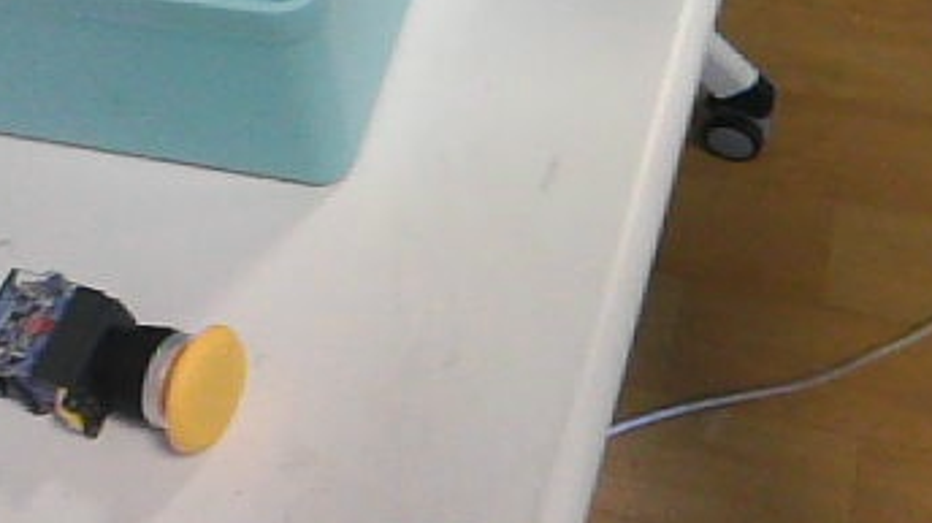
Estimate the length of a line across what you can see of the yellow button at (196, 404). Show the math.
Real size ≈ 3.7 cm
Opposite edges: (179, 448), (227, 329)
Apparent size = √((227 - 179)² + (448 - 329)²) = 128 px
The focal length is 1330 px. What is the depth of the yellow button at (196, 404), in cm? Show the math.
Distance = focal length × real size / apparent size = 1330 × 3.7 / 128 = 38.4 cm
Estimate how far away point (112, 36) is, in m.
0.392
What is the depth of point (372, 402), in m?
0.407
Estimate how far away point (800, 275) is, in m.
1.331
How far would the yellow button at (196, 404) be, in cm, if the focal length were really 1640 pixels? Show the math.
Distance = focal length × real size / apparent size = 1640 × 3.7 / 128 = 47.4 cm
